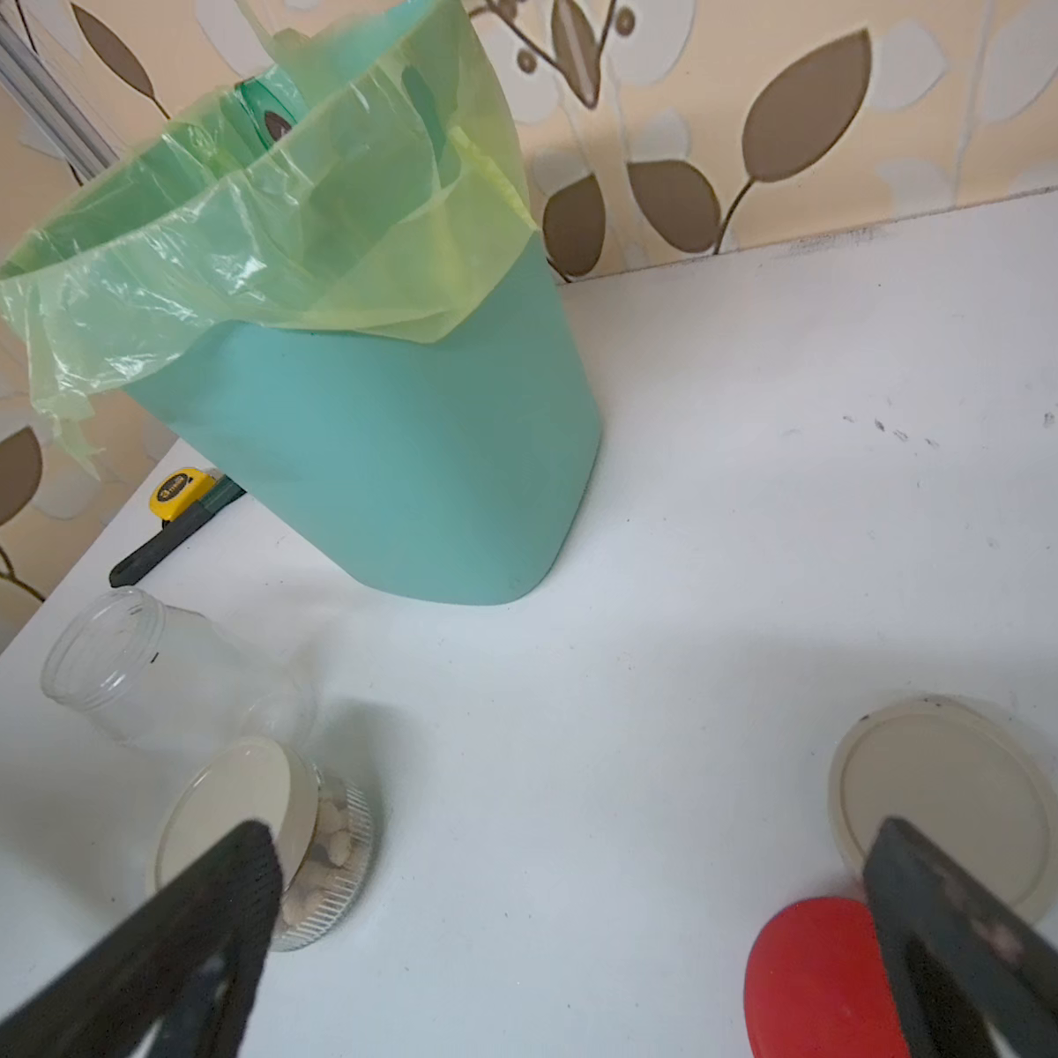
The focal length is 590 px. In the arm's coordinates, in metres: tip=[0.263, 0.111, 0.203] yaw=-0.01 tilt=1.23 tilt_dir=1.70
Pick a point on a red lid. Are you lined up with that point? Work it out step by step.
Red lid: pixel (813, 979)
Spot straight below the gripper: (740, 991)
Error right in the picture ~ 0.025 m
Error up in the picture ~ 0.002 m
Picture right, in the arm's axes = (cos(yaw), sin(yaw)) = (cos(-0.01), sin(-0.01)) = (1.000, -0.010)
Picture up, in the arm's axes = (-sin(yaw), cos(yaw)) = (0.010, 1.000)
Move = error right * picture right + error up * picture up = 0.025 * (1.000, -0.010) + 0.002 * (0.010, 1.000) = (0.025, 0.002) m
New position = tip + move = (0.263, 0.111) + (0.025, 0.002) = (0.288, 0.113) m
Distance to move = sqrt(0.025**2 + 0.002**2) = 0.025 m
Lined up (within 0.02 m)? 0.025 >= 0.02, so no
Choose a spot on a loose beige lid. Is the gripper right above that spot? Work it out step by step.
Loose beige lid: pixel (949, 805)
Spot straight below the gripper: (740, 991)
Error right in the picture ~ 0.089 m
Error up in the picture ~ 0.055 m
Picture right, in the arm's axes = (cos(yaw), sin(yaw)) = (cos(-0.01), sin(-0.01)) = (1.000, -0.010)
Picture up, in the arm's axes = (-sin(yaw), cos(yaw)) = (0.010, 1.000)
Move = error right * picture right + error up * picture up = 0.089 * (1.000, -0.010) + 0.055 * (0.010, 1.000) = (0.090, 0.054) m
New position = tip + move = (0.263, 0.111) + (0.090, 0.054) = (0.353, 0.165) m
Distance to move = sqrt(0.090**2 + 0.054**2) = 0.105 m
Lined up (within 0.02 m)? 0.105 >= 0.02, so no
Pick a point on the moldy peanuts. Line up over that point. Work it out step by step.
Moldy peanuts: pixel (331, 847)
Spot straight below the gripper: (740, 991)
Error right in the picture ~ -0.191 m
Error up in the picture ~ 0.058 m
Picture right, in the arm's axes = (cos(yaw), sin(yaw)) = (cos(-0.01), sin(-0.01)) = (1.000, -0.010)
Picture up, in the arm's axes = (-sin(yaw), cos(yaw)) = (0.010, 1.000)
Move = error right * picture right + error up * picture up = -0.191 * (1.000, -0.010) + 0.058 * (0.010, 1.000) = (-0.190, 0.060) m
New position = tip + move = (0.263, 0.111) + (-0.190, 0.060) = (0.073, 0.171) m
Distance to move = sqrt((-0.190)**2 + 0.060**2) = 0.199 m
Lined up before the move (within 0.02 m)? 0.199 >= 0.02, so no
